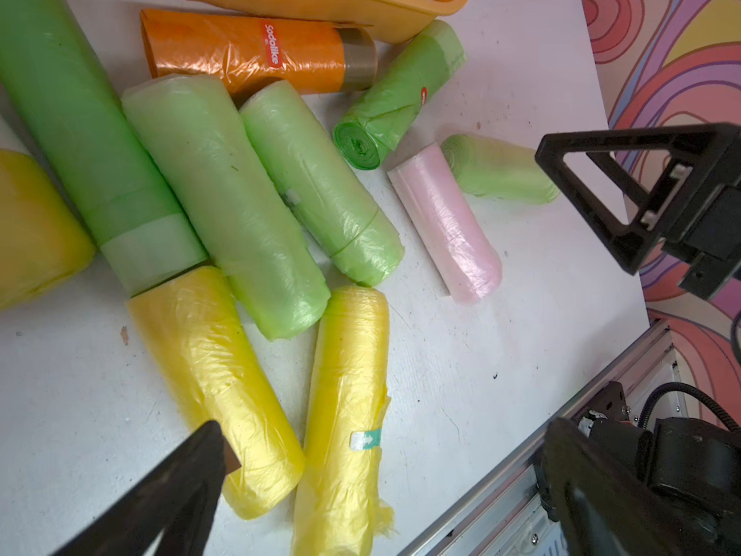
1. In the approach direction, what's the distance between the fingertips and the yellow roll at (184, 314) (inches)? Format: JSON
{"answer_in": 3}
2. how far do I still have to push forward to be even with the pink roll at (464, 256)
Report lengths in inches. Format: JSON
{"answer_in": 7}
3. State whether the yellow roll at (184, 314) appears left or right of the gripper. Format: JSON
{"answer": "left"}
4. What planar nudge makes the fingers point straight at the pale green roll at (180, 110) (inches)? Format: JSON Positive means right and down.
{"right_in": -4, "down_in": -3}
5. Which side would I find the pink roll at (464, 256) on relative to my fingers, left or right? Format: JSON
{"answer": "right"}
6. How far is it, along the gripper's heading, from the fingertips to the pale green roll at (180, 110) (inches)? Format: JSON
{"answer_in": 5}
